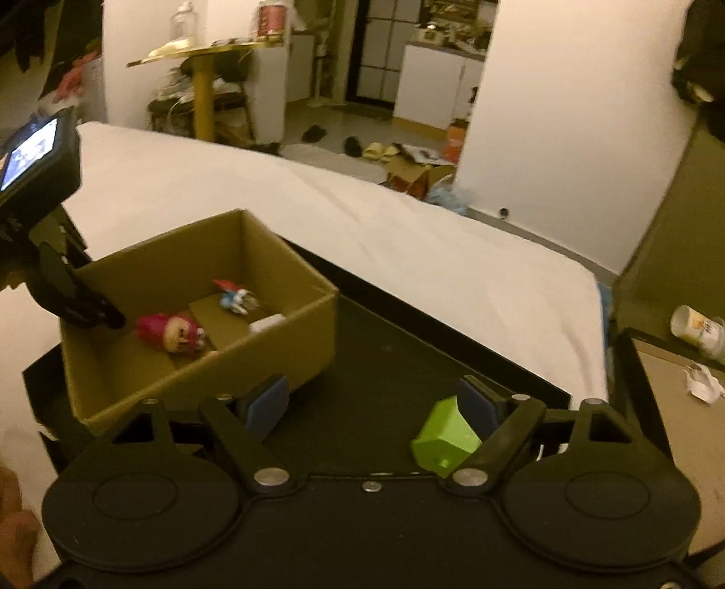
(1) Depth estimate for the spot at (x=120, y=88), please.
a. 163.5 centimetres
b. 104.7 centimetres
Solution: b.
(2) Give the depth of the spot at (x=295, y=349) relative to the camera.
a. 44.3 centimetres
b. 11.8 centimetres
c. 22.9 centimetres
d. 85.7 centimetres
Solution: c.
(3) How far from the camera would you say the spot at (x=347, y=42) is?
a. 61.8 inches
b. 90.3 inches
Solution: b.
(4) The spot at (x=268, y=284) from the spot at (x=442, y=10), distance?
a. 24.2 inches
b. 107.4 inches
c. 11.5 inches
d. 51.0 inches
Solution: b.
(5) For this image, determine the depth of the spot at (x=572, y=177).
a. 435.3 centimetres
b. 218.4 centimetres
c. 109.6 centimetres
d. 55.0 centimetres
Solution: c.
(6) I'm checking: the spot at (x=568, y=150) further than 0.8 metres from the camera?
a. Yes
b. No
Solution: a.
